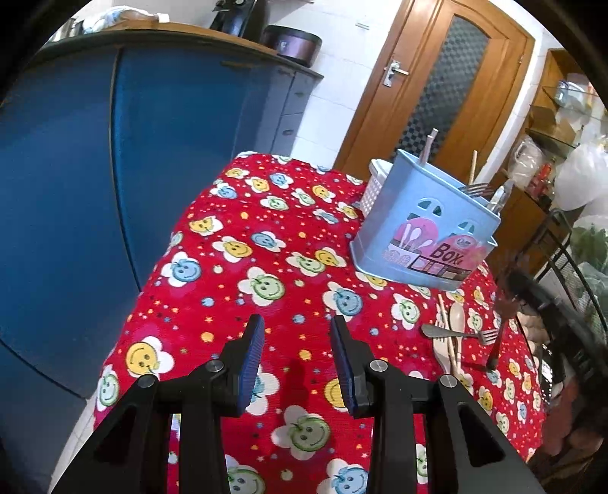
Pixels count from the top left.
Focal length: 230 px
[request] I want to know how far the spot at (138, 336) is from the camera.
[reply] The depth is 5.5 inches.
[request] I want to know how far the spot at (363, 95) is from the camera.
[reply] The depth is 42.5 inches.
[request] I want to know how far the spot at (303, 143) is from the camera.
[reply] The depth is 55.1 inches.
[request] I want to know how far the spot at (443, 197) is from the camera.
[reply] The depth is 7.7 inches.
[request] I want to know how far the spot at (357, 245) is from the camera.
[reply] The depth is 11.4 inches.
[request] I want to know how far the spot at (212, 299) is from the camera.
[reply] The depth is 7.1 inches.
